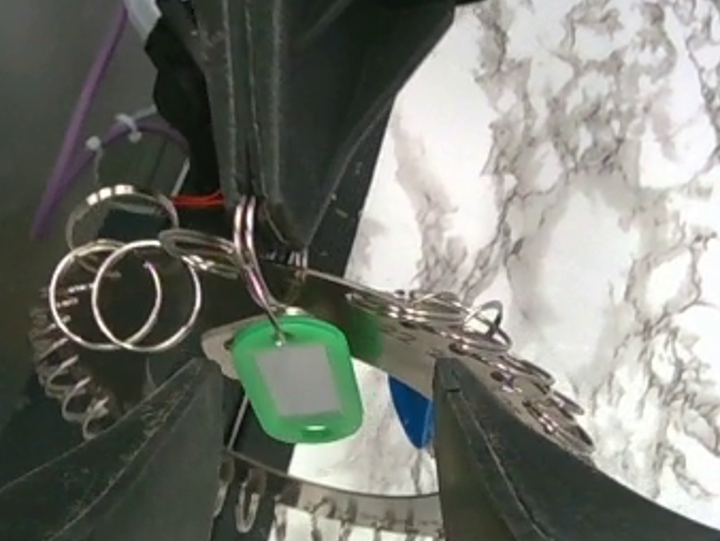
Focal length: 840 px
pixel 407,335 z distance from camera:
6.4 inches
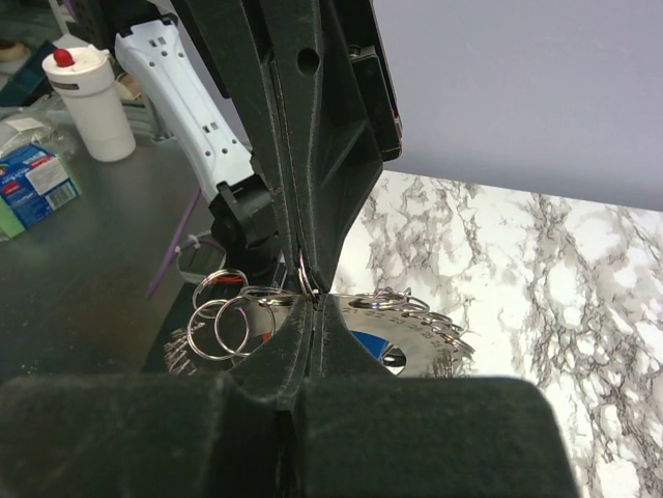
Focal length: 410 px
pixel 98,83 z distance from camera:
23.4 inches
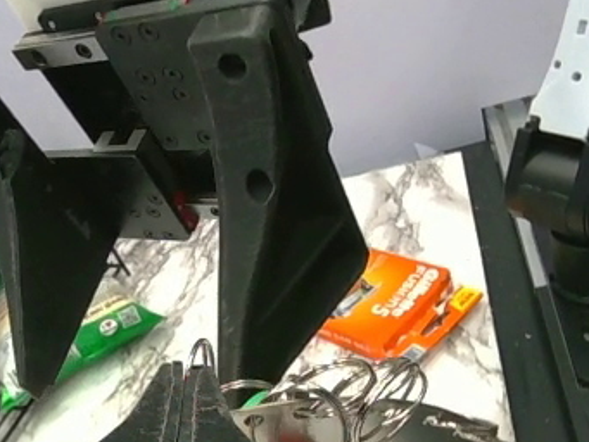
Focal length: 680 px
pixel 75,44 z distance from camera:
8.3 inches
